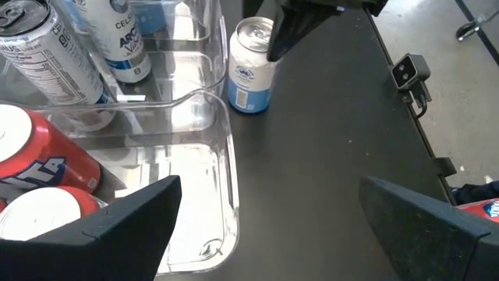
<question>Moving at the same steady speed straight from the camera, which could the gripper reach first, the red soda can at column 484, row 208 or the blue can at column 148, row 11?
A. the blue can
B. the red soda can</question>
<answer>B</answer>
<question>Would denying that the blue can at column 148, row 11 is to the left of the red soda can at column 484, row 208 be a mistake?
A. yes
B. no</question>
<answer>A</answer>
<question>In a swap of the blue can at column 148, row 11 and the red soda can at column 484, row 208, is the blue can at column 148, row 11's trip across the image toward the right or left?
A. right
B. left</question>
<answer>A</answer>
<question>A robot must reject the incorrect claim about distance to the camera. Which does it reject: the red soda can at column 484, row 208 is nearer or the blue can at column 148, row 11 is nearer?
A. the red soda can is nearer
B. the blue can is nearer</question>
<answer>B</answer>
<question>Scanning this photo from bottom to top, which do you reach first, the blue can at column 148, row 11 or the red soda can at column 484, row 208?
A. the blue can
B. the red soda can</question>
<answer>B</answer>
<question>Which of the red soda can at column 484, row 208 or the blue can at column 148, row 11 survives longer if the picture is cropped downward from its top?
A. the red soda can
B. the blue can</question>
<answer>A</answer>
